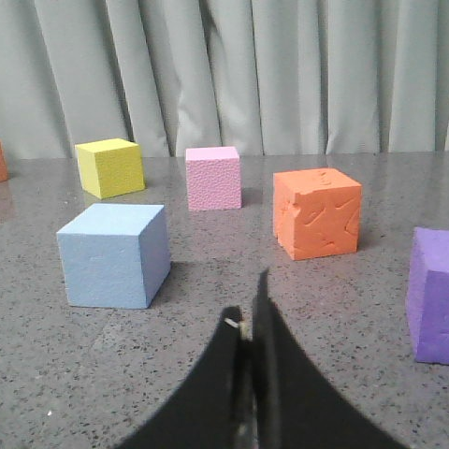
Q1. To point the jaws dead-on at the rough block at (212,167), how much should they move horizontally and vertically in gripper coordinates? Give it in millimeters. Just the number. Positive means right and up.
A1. (-38, -59)

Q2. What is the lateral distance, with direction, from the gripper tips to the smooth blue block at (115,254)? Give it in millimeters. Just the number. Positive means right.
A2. -92

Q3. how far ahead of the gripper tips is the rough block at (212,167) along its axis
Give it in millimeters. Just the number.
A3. 393

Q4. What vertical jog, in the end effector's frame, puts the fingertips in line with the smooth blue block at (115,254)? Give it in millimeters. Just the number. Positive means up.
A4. -68

